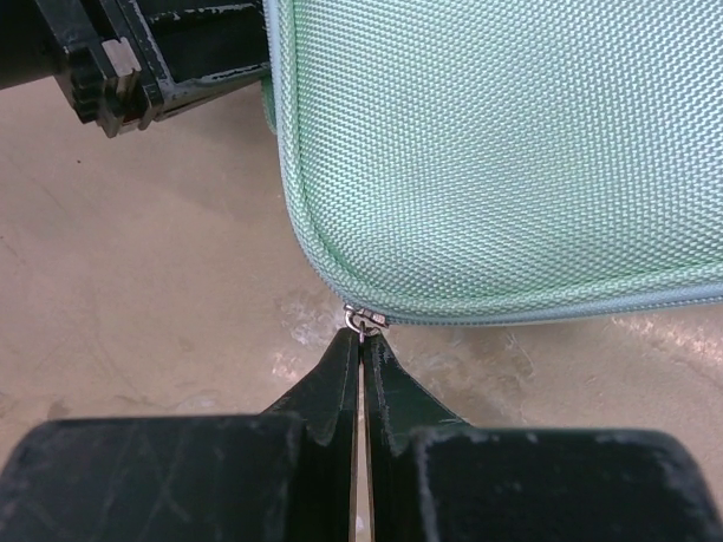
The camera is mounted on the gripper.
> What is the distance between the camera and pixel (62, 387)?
26.8 cm
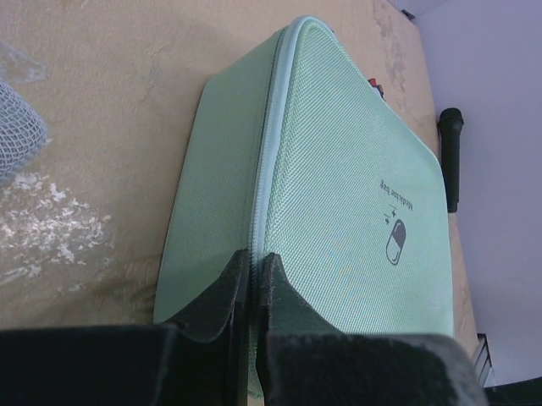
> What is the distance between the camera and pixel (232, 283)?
10.3 cm
